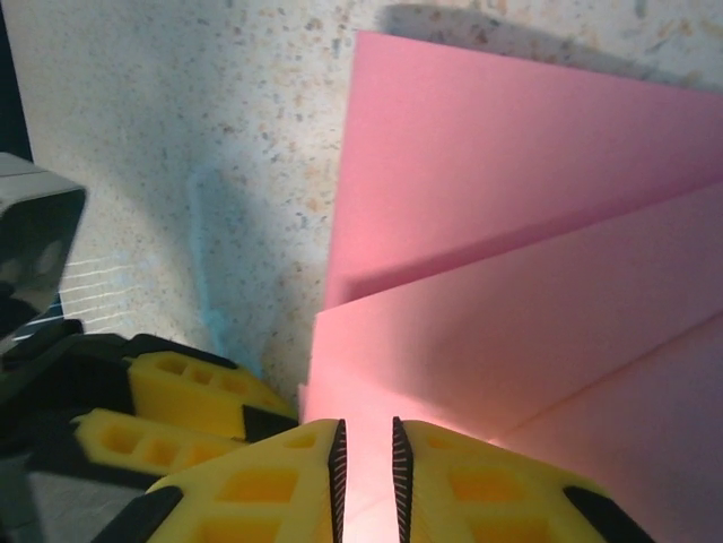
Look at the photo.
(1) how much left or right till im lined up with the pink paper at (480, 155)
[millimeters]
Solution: It comes to 21 mm right.
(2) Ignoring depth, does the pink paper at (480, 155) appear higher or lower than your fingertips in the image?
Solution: In the image, the pink paper at (480, 155) appears higher than the fingertips.
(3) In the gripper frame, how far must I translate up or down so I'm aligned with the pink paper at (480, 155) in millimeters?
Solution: 56 mm up in the wrist view.
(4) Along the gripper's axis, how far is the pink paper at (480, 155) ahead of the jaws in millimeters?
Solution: 17 mm from the fingertips.
